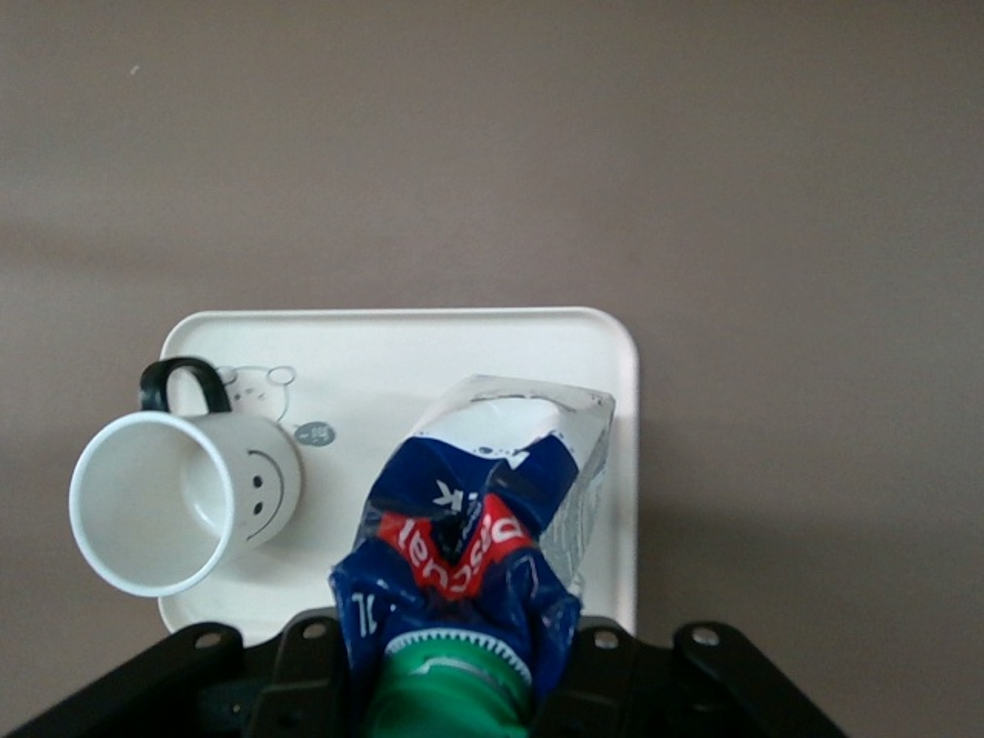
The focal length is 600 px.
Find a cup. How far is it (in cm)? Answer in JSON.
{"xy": [177, 495], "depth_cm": 38.1}
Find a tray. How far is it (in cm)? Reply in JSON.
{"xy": [462, 342], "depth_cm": 37.2}
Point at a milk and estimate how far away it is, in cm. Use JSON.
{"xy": [469, 538], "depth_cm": 12.0}
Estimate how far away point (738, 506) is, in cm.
34.9
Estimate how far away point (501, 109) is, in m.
0.38
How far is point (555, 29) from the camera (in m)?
0.37
